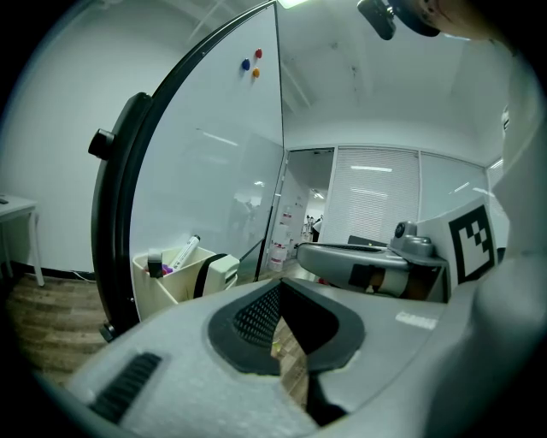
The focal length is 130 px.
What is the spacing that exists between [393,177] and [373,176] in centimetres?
29.2

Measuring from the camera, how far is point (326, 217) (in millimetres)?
1855

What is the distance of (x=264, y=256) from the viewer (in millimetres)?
2411

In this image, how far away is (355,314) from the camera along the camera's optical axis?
53 millimetres

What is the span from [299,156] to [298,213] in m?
1.458

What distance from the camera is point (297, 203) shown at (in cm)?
345.8

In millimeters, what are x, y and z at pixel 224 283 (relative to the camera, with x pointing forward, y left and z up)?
(149, 68, -86)

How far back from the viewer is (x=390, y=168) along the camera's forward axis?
4.593 feet

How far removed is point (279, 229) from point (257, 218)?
6.481ft

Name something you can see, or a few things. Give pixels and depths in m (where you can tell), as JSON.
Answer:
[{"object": "box", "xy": [157, 287]}, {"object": "marker", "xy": [186, 251], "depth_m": 0.179}]

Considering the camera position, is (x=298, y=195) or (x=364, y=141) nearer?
(x=364, y=141)

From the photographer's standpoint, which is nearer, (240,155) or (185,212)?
(185,212)

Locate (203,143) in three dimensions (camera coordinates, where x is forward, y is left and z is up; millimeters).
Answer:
(183, 123, 125)

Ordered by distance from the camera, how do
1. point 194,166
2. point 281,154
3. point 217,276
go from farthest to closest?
point 281,154 → point 194,166 → point 217,276

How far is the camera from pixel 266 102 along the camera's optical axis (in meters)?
0.393

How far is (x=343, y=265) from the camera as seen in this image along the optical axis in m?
0.094

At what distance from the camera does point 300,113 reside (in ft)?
7.601

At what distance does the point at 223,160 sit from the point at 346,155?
2116 mm
